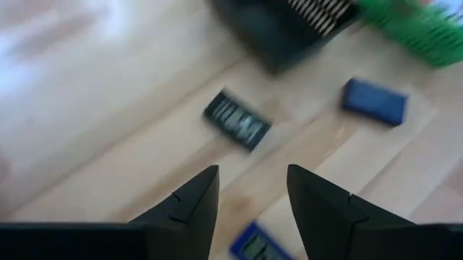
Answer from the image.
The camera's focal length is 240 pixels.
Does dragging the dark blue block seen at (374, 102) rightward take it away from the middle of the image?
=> yes
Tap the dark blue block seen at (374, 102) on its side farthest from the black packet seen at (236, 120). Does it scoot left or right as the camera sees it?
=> left
